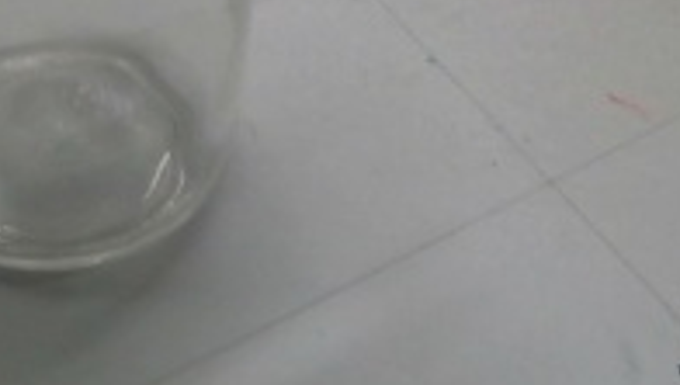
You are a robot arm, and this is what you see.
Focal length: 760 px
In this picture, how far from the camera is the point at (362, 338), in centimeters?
The point at (362, 338) sits about 16.5cm away.
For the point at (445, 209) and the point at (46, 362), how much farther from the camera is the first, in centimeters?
That's about 4.3cm.
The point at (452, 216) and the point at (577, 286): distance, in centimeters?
~3.4cm
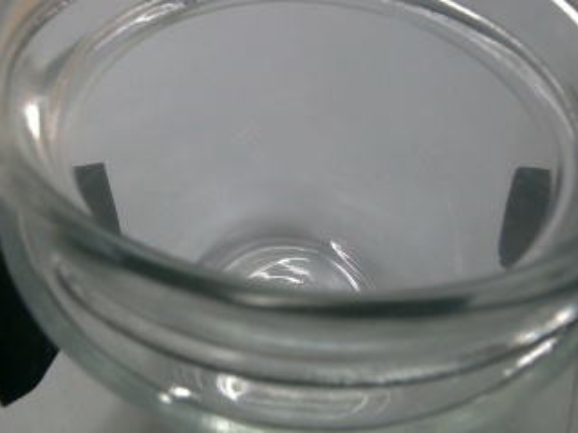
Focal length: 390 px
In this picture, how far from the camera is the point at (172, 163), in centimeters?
The point at (172, 163) sits about 17.2cm away.
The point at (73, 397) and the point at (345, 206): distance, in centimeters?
~11.6cm
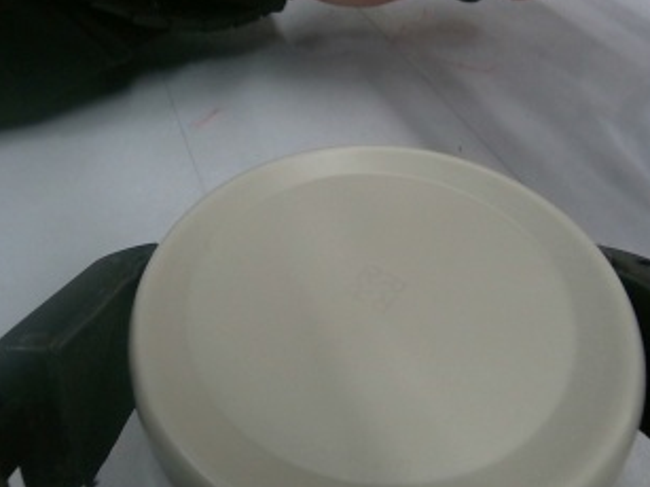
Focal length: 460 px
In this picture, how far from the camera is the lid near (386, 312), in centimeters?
The lid near (386, 312) sits about 7.0cm away.
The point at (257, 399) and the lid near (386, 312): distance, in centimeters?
~2.3cm
